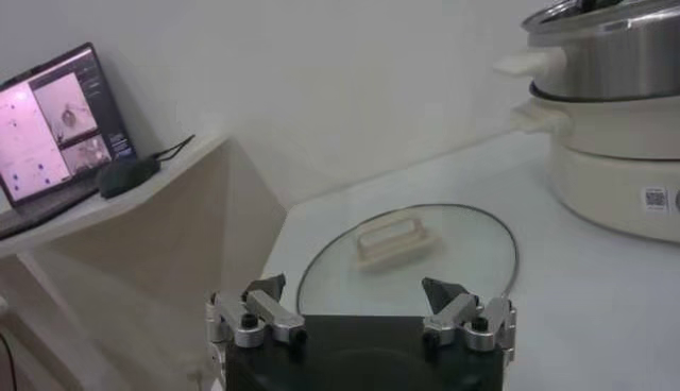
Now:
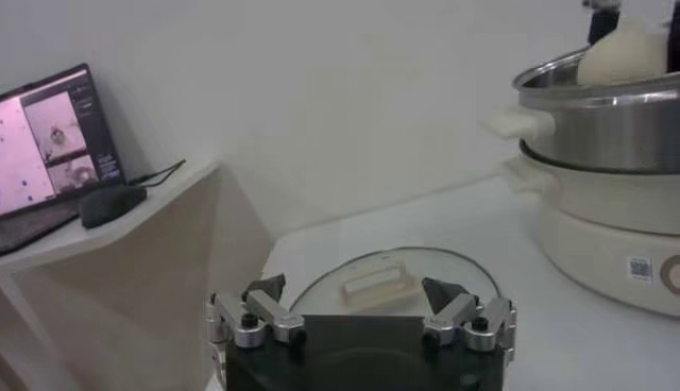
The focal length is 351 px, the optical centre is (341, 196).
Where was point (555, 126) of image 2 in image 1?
[566, 60]
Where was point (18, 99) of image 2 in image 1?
[27, 83]
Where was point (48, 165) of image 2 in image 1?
[61, 147]
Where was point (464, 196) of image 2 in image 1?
[474, 154]
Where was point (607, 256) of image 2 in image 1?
[621, 190]
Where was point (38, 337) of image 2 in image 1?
[67, 317]
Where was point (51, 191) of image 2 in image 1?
[67, 173]
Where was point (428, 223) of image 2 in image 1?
[439, 182]
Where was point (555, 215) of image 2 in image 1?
[567, 155]
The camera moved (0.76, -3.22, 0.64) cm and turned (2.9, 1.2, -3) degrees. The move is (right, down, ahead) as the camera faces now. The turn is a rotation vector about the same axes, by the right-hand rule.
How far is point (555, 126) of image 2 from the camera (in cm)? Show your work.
In image 1: (566, 60)
Lens distortion: small
With the camera's turn undone = (566, 60) rotated by (-2.9, -1.2, 3) degrees = (558, 93)
Disparity in y = 93 - 126 = -33 px
Pixels from centre = 93 - 196 = -103 px
Depth = (focal length * move down - pixels from centre * move ahead) / disparity = (351 * (-3.22) - (-103) * 0.64) / (-33) = (-1130.22 - (-65.92)) / (-33) = -1064.3 / (-33) = 32.3 cm
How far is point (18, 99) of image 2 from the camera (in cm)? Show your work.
In image 1: (27, 83)
Lens distortion: small
With the camera's turn undone = (27, 83) rotated by (-2.9, -1.2, 3) degrees = (25, 84)
Disparity in y = 84 - 99 = -15 px
Pixels from centre = 84 - 196 = -112 px
Depth = (focal length * move down - pixels from centre * move ahead) / disparity = (351 * (-3.22) - (-112) * 0.64) / (-15) = (-1130.22 - (-71.68)) / (-15) = -1058.54 / (-15) = 70.6 cm
